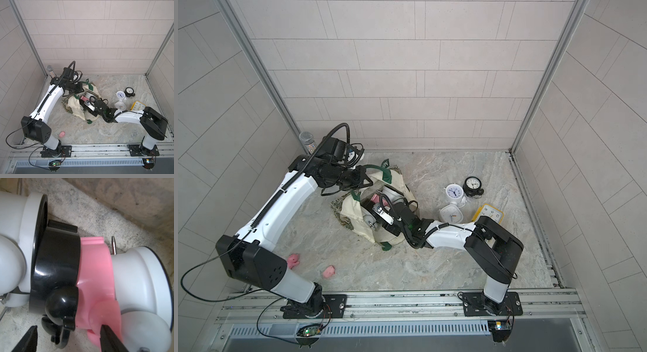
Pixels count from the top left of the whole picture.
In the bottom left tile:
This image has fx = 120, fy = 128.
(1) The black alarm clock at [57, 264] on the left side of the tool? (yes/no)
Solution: yes
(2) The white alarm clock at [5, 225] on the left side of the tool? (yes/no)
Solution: yes
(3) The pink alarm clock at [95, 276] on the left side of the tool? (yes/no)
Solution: no
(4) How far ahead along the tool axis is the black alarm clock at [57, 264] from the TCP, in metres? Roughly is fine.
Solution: ~0.03 metres
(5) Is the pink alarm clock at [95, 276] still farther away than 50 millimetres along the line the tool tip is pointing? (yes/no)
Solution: no
